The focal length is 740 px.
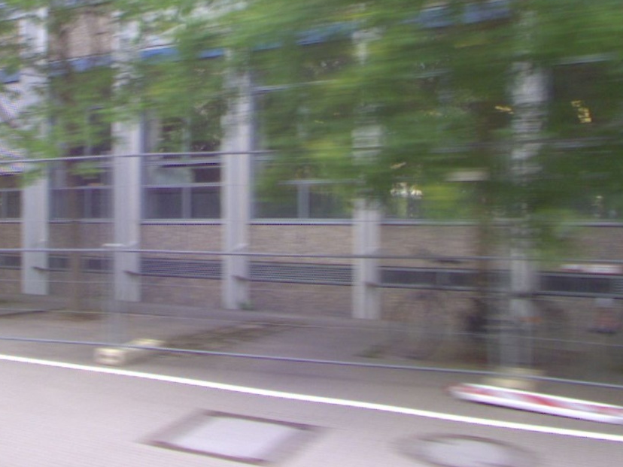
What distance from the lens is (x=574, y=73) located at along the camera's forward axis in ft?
20.9

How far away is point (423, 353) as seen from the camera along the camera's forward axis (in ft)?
27.1

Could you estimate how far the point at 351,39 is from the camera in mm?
6173

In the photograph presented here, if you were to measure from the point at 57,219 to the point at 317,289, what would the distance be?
6.72m

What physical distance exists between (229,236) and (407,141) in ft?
32.0

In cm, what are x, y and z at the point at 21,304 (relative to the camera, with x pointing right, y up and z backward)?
(-475, -113, -1156)

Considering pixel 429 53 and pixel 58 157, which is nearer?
pixel 429 53

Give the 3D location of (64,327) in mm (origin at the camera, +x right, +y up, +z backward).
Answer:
(-3114, -1151, -8981)

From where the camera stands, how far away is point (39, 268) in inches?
674

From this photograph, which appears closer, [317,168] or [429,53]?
[429,53]

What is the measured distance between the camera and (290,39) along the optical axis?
5.56m

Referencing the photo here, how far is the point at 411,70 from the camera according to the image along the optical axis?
537 centimetres

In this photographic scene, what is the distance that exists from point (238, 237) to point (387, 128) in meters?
10.0

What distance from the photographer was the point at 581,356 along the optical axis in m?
8.73

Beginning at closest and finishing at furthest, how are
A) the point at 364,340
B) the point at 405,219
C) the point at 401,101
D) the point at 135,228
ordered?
the point at 401,101, the point at 364,340, the point at 405,219, the point at 135,228

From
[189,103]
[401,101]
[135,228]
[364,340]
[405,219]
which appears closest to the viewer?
[401,101]

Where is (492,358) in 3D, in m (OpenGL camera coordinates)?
(1.80, -1.23, -8.14)

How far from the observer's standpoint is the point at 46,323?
9316 millimetres

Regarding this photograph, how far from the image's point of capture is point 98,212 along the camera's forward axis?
16845 millimetres

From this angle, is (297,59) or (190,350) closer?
(297,59)

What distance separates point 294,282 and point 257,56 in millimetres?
8709

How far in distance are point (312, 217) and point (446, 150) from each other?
30.4ft

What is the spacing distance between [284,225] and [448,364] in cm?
771
